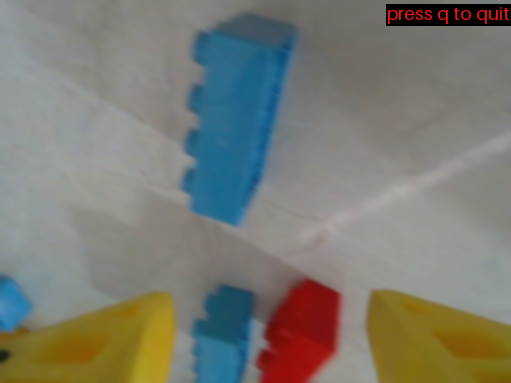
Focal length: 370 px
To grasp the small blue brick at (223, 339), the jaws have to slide left.
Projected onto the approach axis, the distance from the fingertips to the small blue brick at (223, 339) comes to 4.8 cm.
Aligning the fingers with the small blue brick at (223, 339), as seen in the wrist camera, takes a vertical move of 7.1 cm down.
